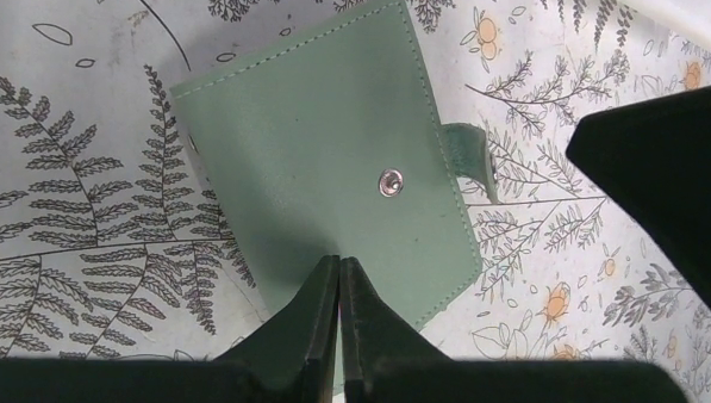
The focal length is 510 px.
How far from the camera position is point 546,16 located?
0.742ft

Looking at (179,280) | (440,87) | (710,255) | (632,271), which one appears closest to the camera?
(710,255)

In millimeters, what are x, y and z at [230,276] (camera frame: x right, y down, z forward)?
(-38, 22, 154)

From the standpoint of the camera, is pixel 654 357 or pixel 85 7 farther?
pixel 654 357

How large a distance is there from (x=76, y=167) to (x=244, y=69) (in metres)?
0.049

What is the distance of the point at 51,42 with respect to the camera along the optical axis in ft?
0.401

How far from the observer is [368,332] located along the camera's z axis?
90mm

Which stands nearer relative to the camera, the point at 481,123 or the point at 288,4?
the point at 288,4

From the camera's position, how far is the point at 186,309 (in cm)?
14.7

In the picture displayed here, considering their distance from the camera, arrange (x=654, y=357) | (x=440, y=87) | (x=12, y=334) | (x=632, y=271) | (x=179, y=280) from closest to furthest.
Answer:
(x=12, y=334)
(x=179, y=280)
(x=440, y=87)
(x=632, y=271)
(x=654, y=357)

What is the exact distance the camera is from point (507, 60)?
21.5 centimetres

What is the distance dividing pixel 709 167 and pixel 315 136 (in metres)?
0.092

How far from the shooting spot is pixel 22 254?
0.123m

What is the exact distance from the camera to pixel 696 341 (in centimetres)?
34.5

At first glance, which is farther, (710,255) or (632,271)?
(632,271)

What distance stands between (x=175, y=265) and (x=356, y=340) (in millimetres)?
78

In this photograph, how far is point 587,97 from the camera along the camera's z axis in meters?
0.250

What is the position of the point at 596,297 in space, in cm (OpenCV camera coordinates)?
(12.6, 5.0, 27.0)

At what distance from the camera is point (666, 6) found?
222 millimetres

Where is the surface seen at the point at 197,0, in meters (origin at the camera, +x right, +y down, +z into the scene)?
(-0.044, -0.056, 0.141)

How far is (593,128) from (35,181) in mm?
134

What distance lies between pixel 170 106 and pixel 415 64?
73 mm

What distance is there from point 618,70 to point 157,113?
9.10 inches
